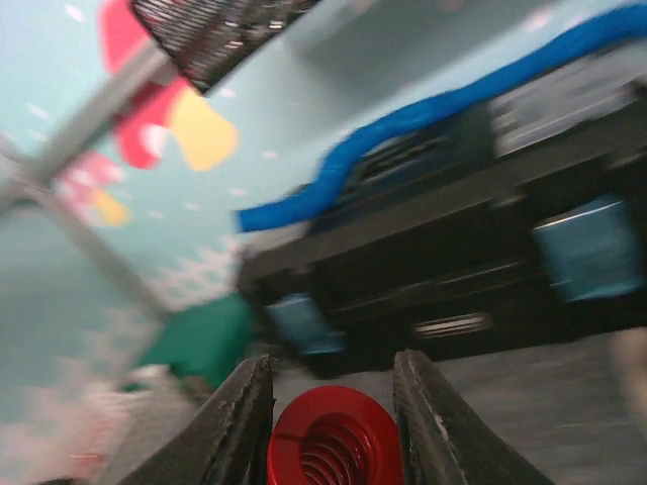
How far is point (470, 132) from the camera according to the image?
334mm

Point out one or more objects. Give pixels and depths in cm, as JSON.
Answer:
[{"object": "large spring", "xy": [333, 445], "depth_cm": 8.8}]

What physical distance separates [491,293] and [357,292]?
0.369 feet

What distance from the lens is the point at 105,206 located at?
2.311 ft

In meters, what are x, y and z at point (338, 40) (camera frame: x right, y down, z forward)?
(0.020, -0.224, 0.437)

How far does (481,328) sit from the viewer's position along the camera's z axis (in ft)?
1.142

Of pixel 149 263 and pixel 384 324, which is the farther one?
pixel 149 263

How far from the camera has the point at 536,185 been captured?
25.5cm

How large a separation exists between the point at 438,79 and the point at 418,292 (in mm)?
249

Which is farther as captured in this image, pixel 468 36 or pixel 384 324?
pixel 468 36

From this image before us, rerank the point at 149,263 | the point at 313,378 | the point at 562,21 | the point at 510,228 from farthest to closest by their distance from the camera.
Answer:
the point at 149,263
the point at 313,378
the point at 562,21
the point at 510,228

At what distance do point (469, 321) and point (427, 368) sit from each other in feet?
0.950

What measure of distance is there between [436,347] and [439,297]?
0.267ft

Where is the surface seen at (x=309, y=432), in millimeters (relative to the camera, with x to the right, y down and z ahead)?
(-2, 41, 83)

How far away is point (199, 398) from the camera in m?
0.592

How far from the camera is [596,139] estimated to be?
239 millimetres

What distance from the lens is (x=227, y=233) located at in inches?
26.01

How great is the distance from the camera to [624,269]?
10.31 inches
